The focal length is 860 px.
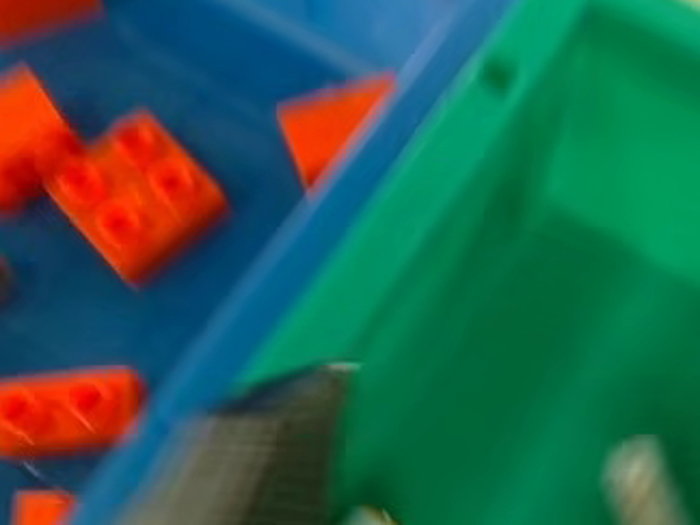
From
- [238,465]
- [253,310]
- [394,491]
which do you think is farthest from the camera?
[394,491]

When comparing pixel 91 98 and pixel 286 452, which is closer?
pixel 286 452

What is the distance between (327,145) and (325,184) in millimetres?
55

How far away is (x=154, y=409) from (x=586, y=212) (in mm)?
120

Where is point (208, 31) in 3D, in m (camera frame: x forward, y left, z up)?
(0.245, 0.038, 0.063)

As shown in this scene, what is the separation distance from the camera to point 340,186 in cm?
16.0

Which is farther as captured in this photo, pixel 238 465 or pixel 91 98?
pixel 91 98

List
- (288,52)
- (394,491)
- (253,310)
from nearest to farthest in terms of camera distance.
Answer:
(253,310) → (394,491) → (288,52)

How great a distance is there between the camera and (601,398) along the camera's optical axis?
0.20 m

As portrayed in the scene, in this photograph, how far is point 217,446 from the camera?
0.07m

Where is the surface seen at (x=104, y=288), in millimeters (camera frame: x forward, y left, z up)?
(220, 59, -7)

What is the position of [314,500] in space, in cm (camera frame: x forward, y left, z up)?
(8.1, 0.3, -2.3)

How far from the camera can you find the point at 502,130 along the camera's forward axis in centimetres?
15.2

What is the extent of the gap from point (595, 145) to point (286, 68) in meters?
0.09

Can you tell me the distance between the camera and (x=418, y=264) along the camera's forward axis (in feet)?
0.49

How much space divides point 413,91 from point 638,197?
0.214 ft

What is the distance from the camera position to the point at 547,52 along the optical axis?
0.15 metres

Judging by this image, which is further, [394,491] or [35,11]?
[35,11]

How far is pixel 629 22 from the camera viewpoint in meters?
0.15

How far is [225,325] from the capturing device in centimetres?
15.2

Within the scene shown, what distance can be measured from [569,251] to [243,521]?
6.40 inches

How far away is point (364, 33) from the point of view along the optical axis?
0.23 metres

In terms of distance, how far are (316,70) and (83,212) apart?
0.235ft
